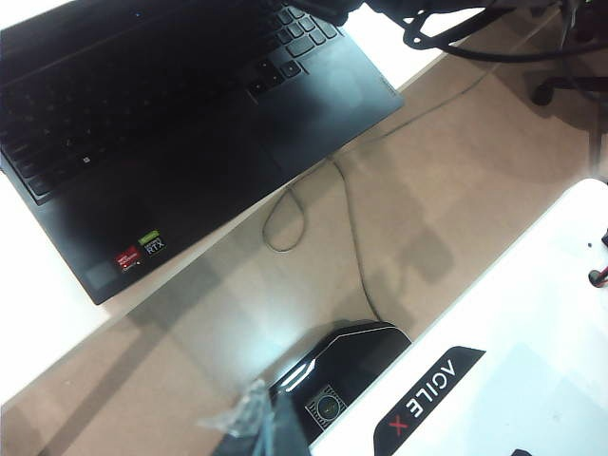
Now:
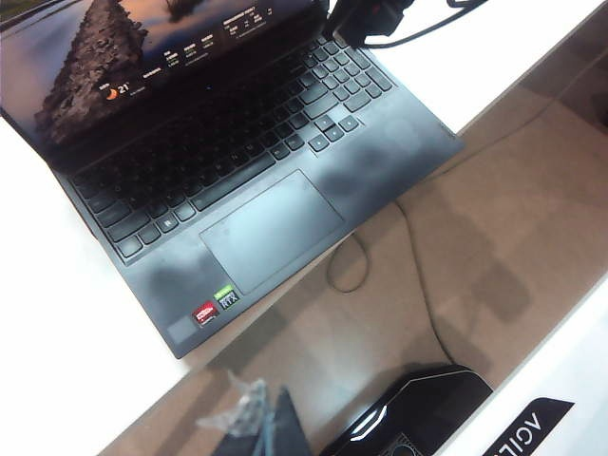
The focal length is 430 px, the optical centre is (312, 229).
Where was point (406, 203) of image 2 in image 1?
[344, 165]
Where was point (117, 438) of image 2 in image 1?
[28, 386]
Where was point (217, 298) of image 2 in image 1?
[141, 244]
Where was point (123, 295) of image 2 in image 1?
[34, 237]
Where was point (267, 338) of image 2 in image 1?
[199, 294]
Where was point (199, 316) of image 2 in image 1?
[121, 262]
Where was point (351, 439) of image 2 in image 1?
[280, 391]
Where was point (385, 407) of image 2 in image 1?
[314, 360]
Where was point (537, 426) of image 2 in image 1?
[451, 371]
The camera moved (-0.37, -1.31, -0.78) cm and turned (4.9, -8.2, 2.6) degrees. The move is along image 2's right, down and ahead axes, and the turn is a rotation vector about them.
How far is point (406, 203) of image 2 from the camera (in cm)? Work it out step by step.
In image 1: (344, 165)
Lens distortion: small
With the camera's turn undone = (344, 165) rotated by (-4.9, 8.2, -2.6) degrees = (404, 199)
Shift in y = 199 − 203 = -4 px, too small to triangulate
Depth by eye ≈ 131.7 cm
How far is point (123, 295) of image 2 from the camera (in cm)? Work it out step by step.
In image 1: (34, 237)
Lens distortion: small
With the camera's turn undone = (34, 237) rotated by (-4.9, 8.2, -2.6) degrees = (114, 282)
Shift in y = 282 − 295 = -13 px
Pixels from centre = 282 − 229 = 53 px
Depth = (focal length × move down − pixels from centre × move ahead) / shift = (430 × (-1.31) − 53 × (-0.78)) / (-13) = (-563.3 − (-41.34)) / (-13) = -521.96 / (-13) = 40.2 cm
